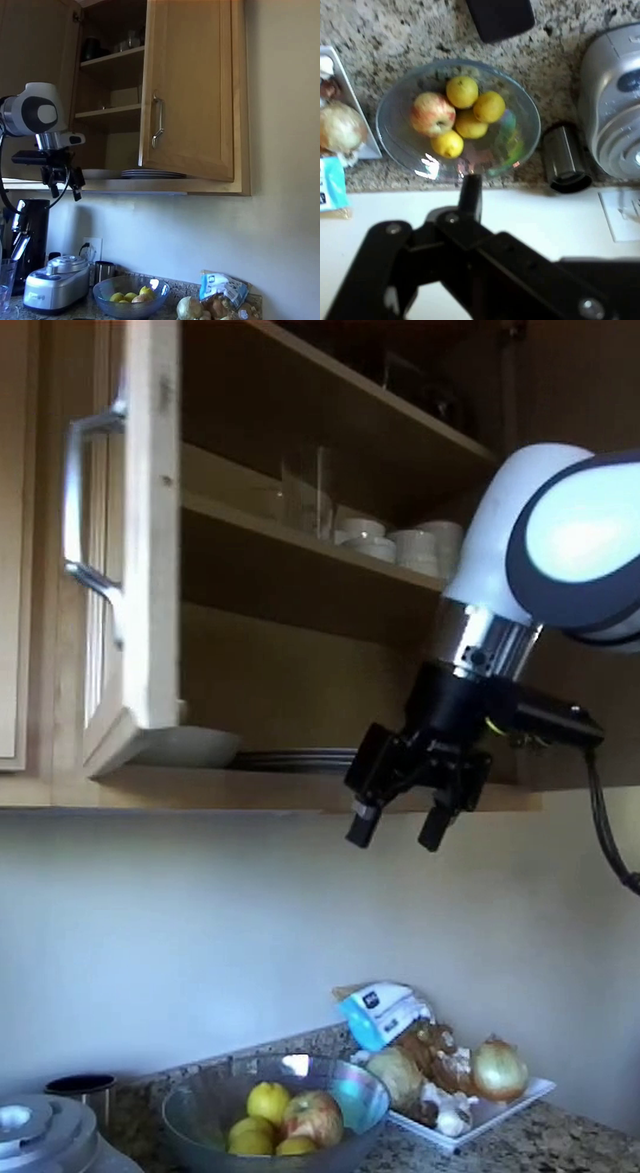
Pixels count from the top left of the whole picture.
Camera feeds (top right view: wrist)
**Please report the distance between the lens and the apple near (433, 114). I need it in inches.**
I'd say 23.6 in.

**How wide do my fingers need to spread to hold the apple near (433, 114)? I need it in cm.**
roughly 8.3 cm

